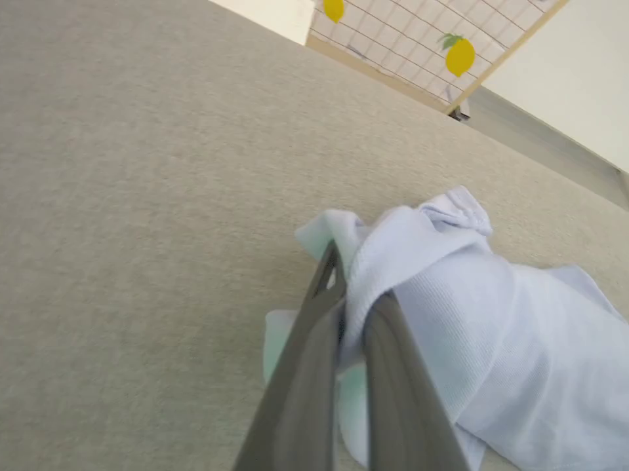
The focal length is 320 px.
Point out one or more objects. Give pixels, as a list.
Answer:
- garment [509, 340]

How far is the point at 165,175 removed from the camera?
0.670 feet

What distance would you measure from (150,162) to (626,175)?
5.802ft

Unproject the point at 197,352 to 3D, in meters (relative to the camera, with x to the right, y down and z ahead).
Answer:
(-0.062, 0.062, 0.177)

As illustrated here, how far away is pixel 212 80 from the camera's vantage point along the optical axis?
24.4cm

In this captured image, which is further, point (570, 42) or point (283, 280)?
point (570, 42)

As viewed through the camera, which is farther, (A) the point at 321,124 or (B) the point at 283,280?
(A) the point at 321,124

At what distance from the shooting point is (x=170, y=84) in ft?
0.75

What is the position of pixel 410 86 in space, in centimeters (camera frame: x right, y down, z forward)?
(24.5, -38.4, 79.9)

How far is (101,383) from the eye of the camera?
0.16m

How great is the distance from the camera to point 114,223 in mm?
185

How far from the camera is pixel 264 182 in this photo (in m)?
0.23

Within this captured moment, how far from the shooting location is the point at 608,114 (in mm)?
955

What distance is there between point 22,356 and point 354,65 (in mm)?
813

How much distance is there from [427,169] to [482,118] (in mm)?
833

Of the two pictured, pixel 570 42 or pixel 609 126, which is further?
pixel 609 126

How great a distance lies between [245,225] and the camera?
0.21m

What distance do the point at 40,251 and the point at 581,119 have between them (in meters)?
1.38
